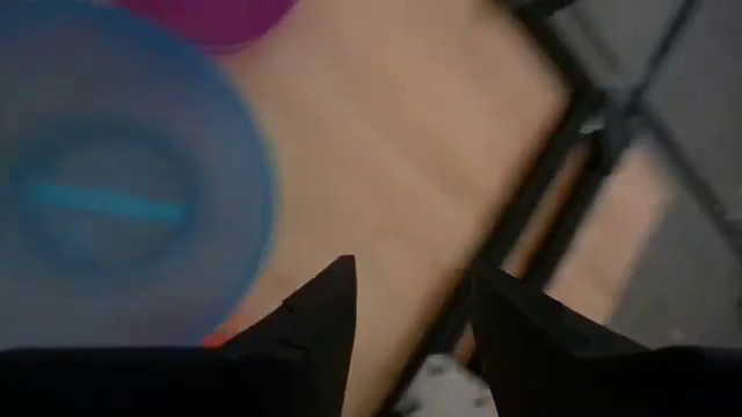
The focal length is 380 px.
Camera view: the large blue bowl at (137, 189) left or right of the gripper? left
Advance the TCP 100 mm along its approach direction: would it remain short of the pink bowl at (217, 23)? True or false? true
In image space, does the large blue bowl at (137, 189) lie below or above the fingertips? above
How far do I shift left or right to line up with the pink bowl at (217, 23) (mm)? left: 114 mm
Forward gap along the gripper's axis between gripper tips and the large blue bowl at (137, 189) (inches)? 4.9 in
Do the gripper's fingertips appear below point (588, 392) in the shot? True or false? false
